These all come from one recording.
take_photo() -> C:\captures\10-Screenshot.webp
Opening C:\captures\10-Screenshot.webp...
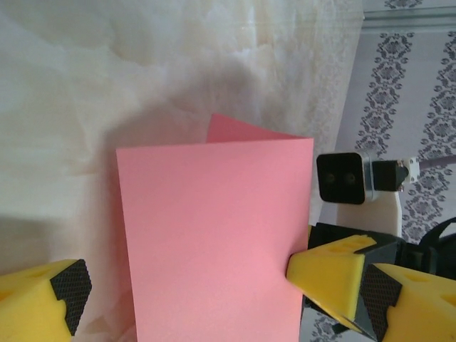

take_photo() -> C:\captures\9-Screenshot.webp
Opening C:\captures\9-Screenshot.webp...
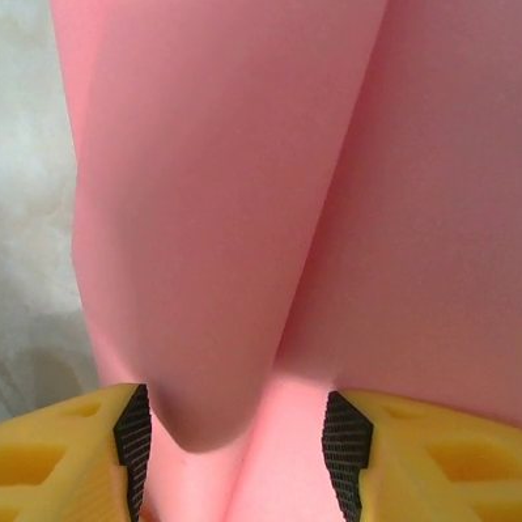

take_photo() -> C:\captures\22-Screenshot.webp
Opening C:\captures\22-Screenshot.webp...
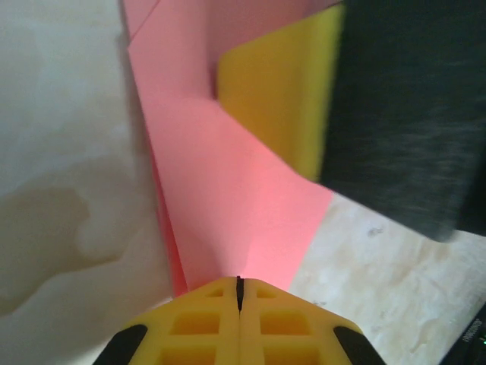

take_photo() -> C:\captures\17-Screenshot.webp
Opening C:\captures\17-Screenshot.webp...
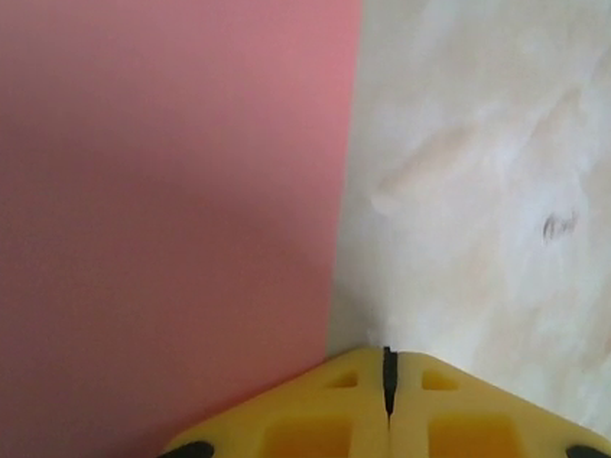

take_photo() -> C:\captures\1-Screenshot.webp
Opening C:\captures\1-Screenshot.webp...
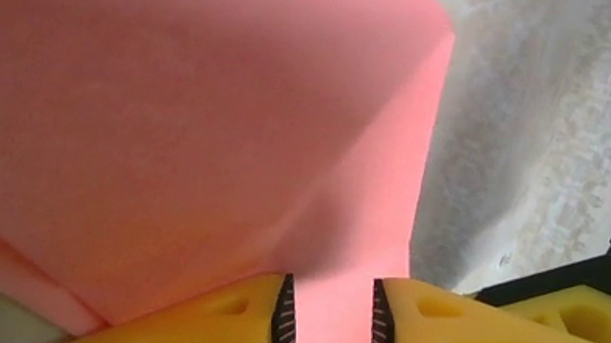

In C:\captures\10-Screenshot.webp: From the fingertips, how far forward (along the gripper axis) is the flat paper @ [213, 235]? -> Close to 3.1 centimeters.
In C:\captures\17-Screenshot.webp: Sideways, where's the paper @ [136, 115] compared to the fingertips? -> Roughly 2.6 centimeters to the left.
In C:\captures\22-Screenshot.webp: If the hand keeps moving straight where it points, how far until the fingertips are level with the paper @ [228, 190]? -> Something like 2.1 centimeters.
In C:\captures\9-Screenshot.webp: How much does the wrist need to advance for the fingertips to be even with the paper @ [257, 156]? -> 1.0 centimeters ahead.
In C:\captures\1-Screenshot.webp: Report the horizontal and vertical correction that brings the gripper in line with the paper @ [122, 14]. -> Move the gripper 2.1 centimeters to the left and 5.2 centimeters up.
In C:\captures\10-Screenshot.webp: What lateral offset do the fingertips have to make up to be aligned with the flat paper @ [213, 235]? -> 0.5 centimeters to the left, roughly.
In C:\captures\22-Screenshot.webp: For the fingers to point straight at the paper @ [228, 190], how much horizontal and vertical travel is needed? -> About 0.4 centimeters to the left and 2.6 centimeters up.
